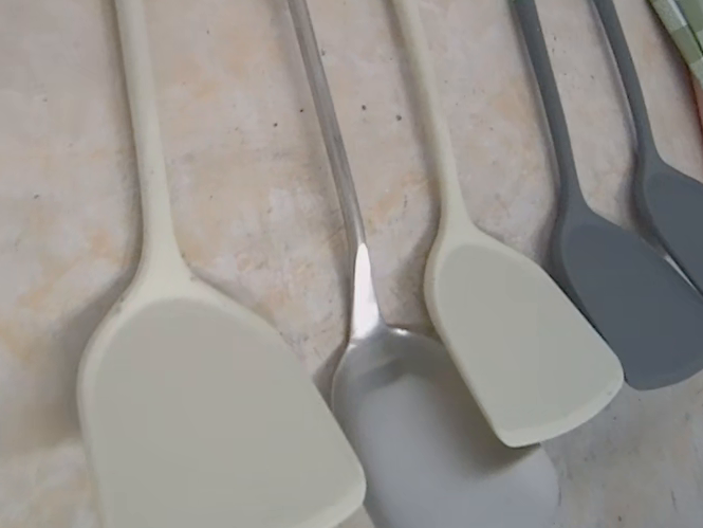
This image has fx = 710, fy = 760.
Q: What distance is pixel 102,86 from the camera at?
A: It's roughly 0.253 m from the lens.
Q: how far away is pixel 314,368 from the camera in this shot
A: 0.310 m from the camera.
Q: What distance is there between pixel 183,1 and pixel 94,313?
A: Roughly 0.128 m.
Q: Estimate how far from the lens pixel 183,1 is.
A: I'd estimate 0.282 m.
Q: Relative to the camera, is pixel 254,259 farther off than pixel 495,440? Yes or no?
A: no
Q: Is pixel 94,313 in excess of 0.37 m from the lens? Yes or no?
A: no
